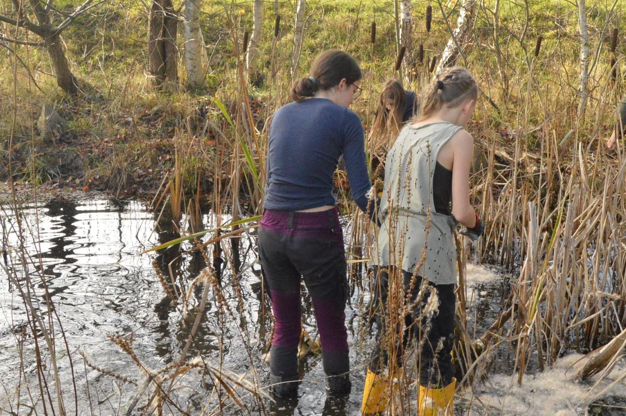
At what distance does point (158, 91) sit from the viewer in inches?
433

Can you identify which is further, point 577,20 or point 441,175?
point 577,20

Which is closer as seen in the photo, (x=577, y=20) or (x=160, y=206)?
(x=160, y=206)

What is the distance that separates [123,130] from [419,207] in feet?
23.7

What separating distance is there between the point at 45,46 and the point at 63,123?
3.59 ft

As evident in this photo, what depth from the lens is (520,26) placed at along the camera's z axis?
12.3m

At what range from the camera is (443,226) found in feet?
9.90

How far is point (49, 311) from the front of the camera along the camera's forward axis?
122 inches

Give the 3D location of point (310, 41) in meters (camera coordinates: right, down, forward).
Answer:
(-0.03, -3.42, 14.86)

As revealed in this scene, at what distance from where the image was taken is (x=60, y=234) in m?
7.13

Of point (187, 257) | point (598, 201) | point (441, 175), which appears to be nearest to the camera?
point (441, 175)

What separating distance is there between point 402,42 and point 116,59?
31.6ft

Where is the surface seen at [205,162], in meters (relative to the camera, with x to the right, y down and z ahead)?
(-0.97, -0.42, 6.74)

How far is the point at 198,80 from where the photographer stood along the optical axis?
11.1m

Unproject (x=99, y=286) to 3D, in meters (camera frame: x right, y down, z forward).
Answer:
(-1.62, 0.60, 5.68)

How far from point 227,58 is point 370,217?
6.87 meters

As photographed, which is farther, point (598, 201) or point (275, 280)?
point (598, 201)

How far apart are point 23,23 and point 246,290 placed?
12.3 ft

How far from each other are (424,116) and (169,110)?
7510mm

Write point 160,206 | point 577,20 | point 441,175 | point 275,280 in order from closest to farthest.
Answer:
1. point 441,175
2. point 275,280
3. point 160,206
4. point 577,20

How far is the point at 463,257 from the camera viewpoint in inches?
156

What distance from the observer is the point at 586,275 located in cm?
405

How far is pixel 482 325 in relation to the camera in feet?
15.8
